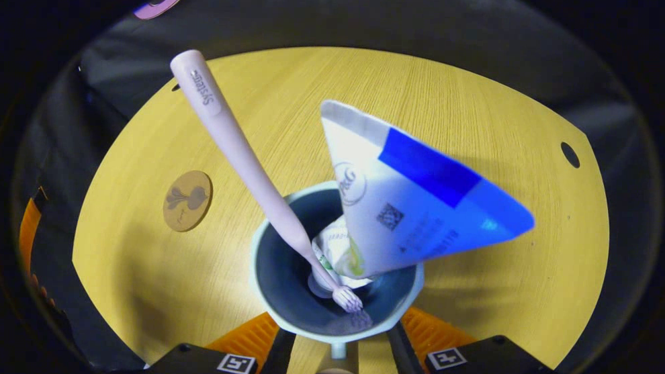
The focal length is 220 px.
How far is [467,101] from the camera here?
0.249 meters

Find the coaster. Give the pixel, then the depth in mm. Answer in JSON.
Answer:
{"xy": [187, 199], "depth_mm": 215}

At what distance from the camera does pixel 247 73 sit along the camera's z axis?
328 mm

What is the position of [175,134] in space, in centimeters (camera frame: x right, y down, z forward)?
(-25.9, -10.9, 28.0)

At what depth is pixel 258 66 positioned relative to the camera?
13.19 inches

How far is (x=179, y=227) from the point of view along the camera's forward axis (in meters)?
0.201

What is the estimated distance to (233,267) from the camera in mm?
175

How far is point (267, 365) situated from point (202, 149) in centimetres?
28.2

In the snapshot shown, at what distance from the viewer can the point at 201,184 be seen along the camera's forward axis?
0.221 metres

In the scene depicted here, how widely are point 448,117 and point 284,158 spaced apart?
20.9 cm

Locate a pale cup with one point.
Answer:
[337,317]

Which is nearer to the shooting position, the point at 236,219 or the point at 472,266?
the point at 472,266

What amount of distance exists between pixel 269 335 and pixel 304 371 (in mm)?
110

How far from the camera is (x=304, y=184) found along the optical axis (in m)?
0.205

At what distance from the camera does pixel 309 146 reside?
0.225m

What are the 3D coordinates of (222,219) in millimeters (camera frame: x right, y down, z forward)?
(-114, 35, 199)

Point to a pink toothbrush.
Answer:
(230,132)

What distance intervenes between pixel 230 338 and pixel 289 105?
10.93 inches

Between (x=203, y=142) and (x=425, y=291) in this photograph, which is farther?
(x=203, y=142)

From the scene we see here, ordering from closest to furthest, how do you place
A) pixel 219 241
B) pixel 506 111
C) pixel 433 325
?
pixel 433 325 < pixel 219 241 < pixel 506 111
